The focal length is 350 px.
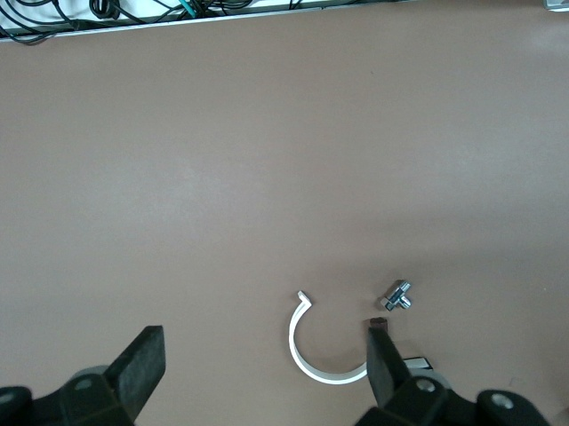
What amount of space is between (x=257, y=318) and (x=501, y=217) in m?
0.47

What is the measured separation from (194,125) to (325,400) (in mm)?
545

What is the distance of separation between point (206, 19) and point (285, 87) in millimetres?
182

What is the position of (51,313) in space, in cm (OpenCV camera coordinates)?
(-43.1, 17.7, 62.2)

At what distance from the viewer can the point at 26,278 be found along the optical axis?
621 millimetres

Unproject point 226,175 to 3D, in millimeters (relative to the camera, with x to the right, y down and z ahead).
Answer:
(-107, -73, 606)

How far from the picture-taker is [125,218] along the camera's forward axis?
2.010 feet

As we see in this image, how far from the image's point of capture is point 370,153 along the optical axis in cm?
60.0

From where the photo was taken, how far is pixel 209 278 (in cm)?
61.4

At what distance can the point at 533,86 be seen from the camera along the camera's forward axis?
590 millimetres

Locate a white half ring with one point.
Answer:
[303, 364]

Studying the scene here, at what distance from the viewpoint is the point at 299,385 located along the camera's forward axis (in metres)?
0.62

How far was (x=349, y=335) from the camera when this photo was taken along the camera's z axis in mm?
613

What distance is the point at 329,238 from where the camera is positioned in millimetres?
607

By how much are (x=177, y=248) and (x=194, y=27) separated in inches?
15.27
